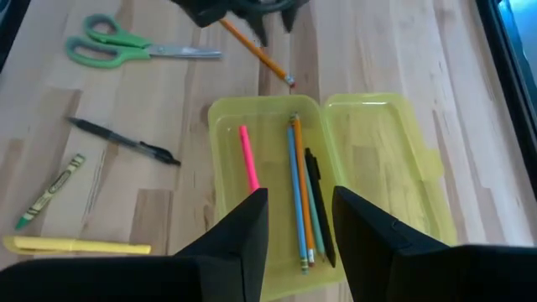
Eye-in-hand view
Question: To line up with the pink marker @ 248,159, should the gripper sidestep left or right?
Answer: left

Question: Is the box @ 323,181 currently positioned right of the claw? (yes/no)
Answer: yes

